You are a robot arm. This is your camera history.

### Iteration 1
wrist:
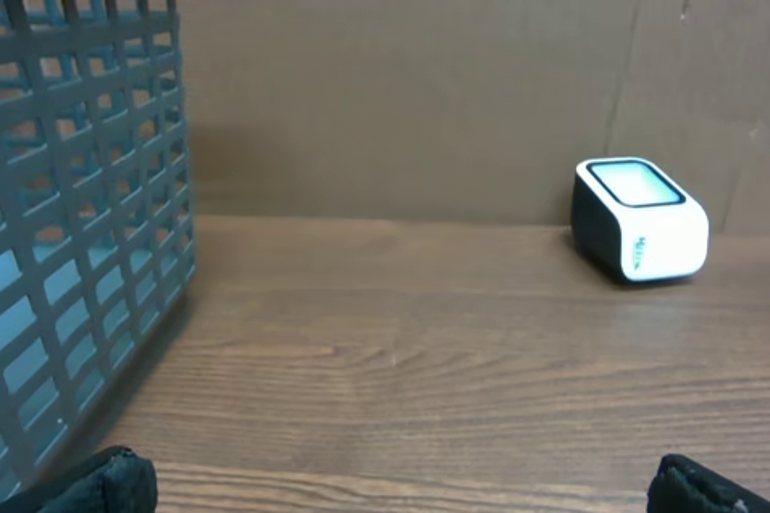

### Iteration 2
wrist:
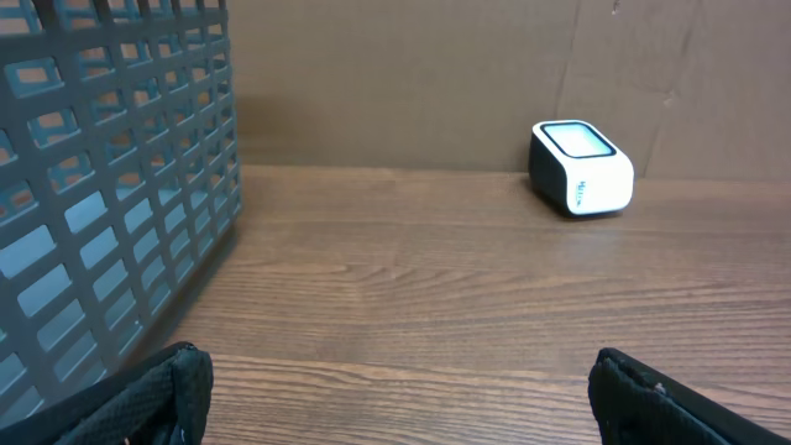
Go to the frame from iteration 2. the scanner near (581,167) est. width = 0.125 m.
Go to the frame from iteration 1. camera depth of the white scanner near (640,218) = 0.459 m.
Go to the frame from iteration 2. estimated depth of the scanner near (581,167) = 0.460 m.
